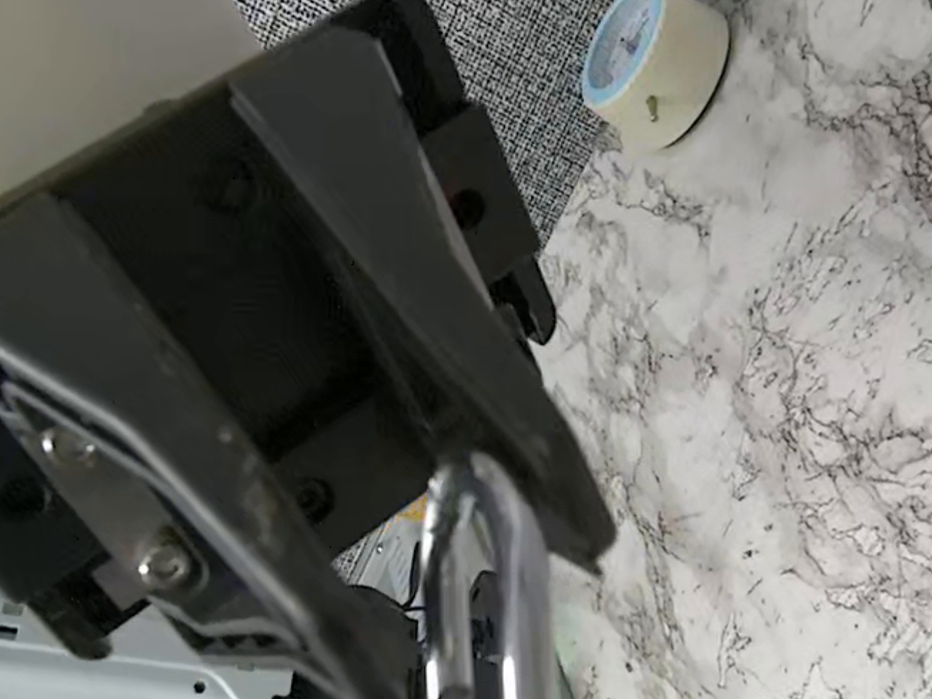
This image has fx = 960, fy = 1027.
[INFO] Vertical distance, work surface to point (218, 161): 28.6 centimetres
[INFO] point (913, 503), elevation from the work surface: 0.0 centimetres
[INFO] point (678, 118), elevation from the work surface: 1.5 centimetres
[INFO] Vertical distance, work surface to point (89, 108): 30.3 centimetres
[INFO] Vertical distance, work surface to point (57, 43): 30.9 centimetres
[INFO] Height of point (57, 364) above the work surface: 29.8 centimetres
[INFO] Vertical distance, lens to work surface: 30.2 centimetres
